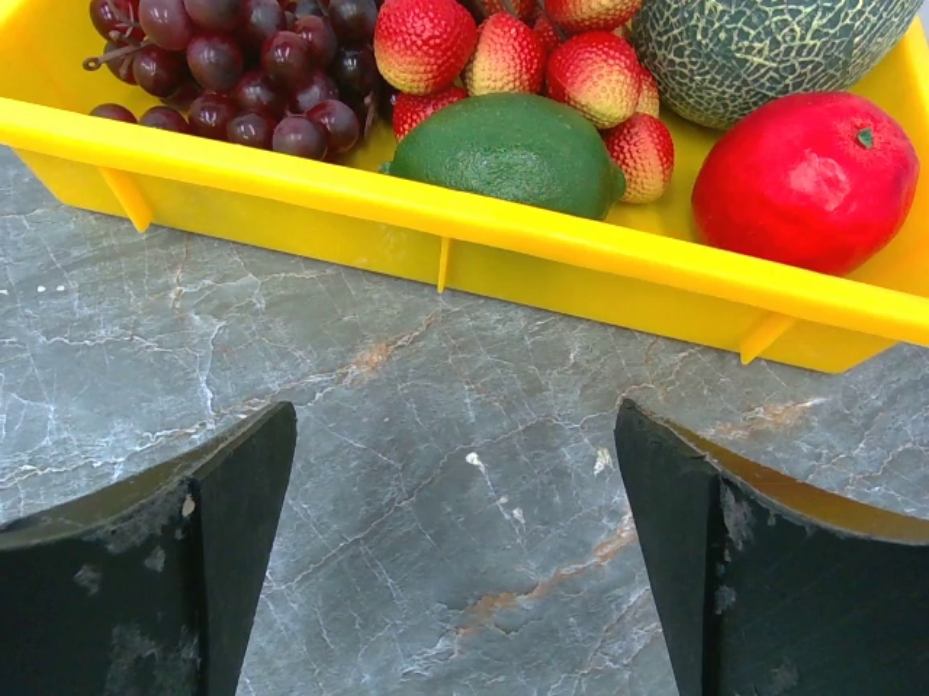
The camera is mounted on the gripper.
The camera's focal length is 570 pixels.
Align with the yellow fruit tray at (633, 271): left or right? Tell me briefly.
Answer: Measured against the claw, the yellow fruit tray at (633, 271) lies right.
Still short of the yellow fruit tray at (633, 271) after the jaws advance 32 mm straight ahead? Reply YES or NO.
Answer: YES
